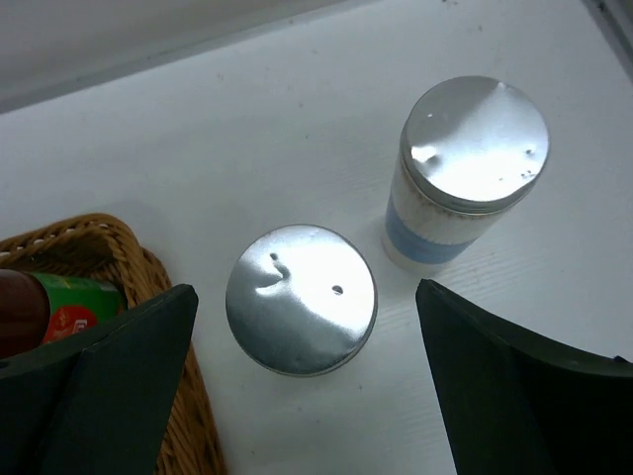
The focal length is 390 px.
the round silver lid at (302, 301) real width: 5.8 cm
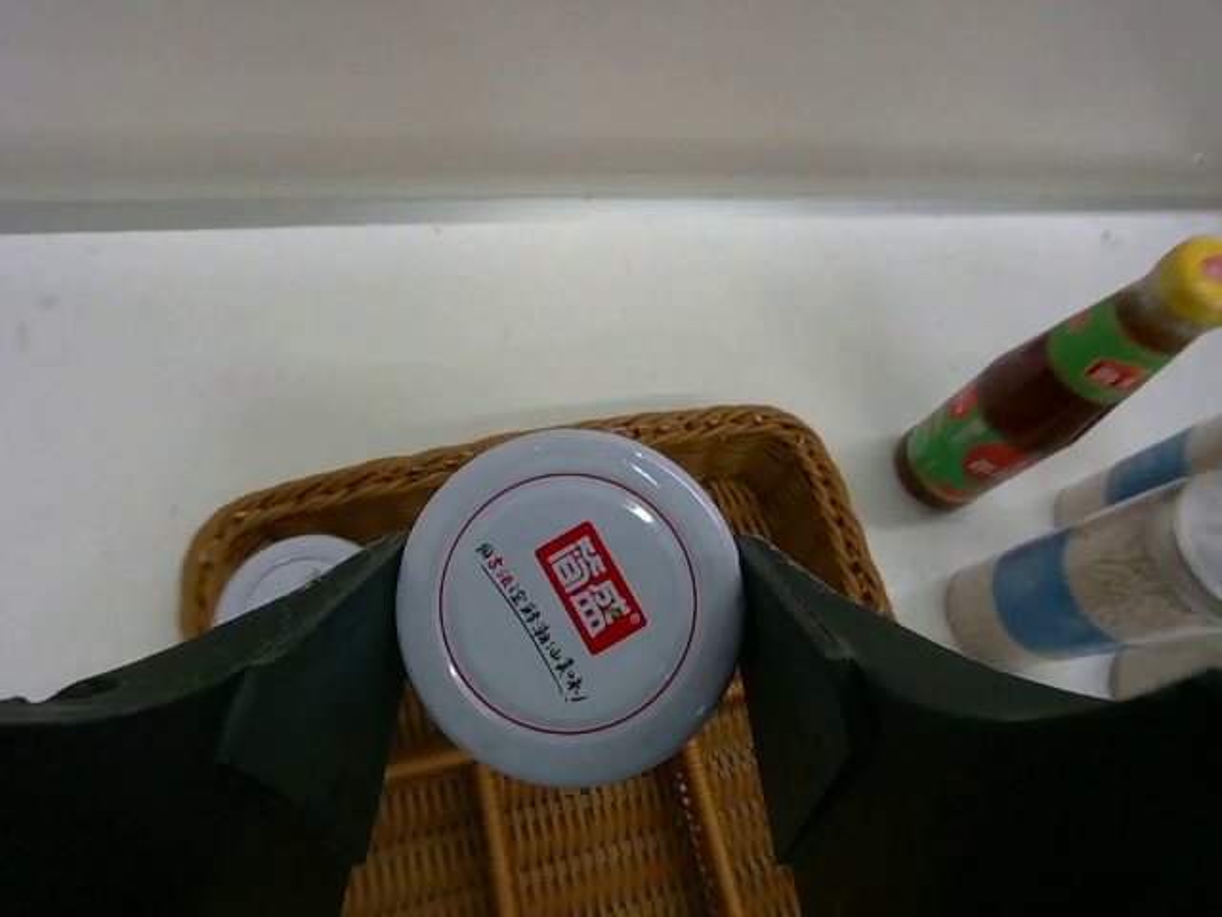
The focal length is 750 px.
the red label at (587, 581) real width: 1.1 cm
